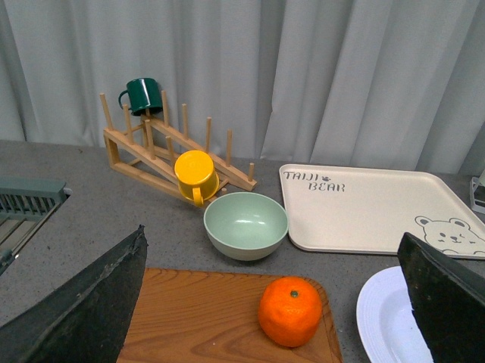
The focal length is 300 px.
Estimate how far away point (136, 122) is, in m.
0.717
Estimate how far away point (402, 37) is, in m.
0.595
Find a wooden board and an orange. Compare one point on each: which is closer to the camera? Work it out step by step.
Wooden board: at (194, 315), depth: about 38.5 cm
Orange: at (290, 304), depth: about 33.2 cm
Compare the depths: 33.2 < 38.5
Answer: orange
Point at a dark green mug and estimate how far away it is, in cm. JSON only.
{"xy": [142, 90], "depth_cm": 65.4}
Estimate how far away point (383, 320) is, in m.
0.389
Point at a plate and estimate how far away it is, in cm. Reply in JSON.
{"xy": [391, 336], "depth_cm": 38.2}
